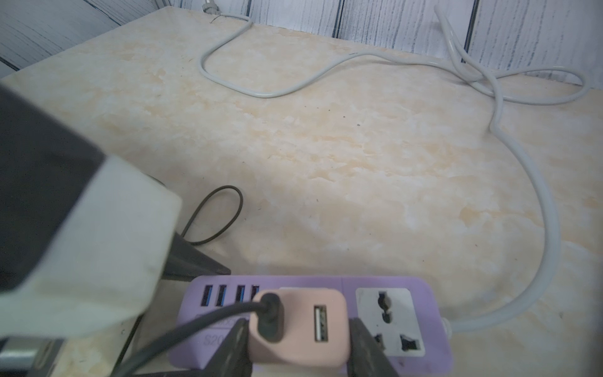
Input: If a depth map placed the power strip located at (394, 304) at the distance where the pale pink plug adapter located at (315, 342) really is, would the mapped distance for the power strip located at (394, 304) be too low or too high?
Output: Too low.
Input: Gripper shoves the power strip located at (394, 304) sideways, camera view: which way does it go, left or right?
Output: Right.
